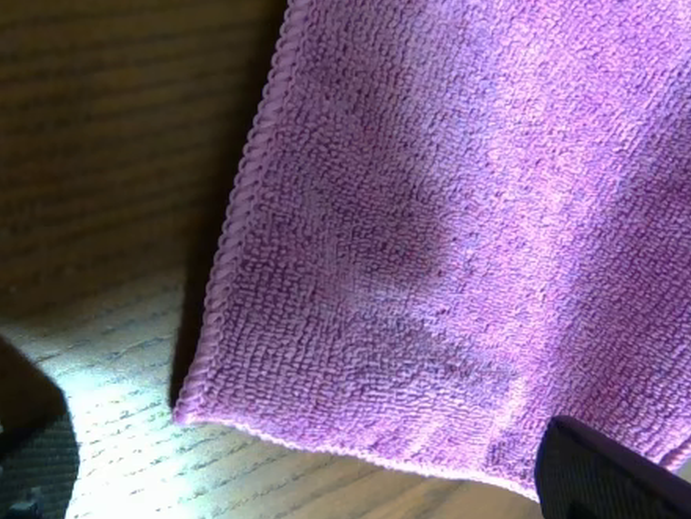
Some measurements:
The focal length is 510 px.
Pixel (256, 471) lies at roughly 118 mm from the camera.
Pixel (424, 115) lies at roughly 115 mm from the camera.
Pixel (652, 356) lies at roughly 149 mm from the camera.
Pixel (211, 346) lies at roughly 100 mm from the camera.
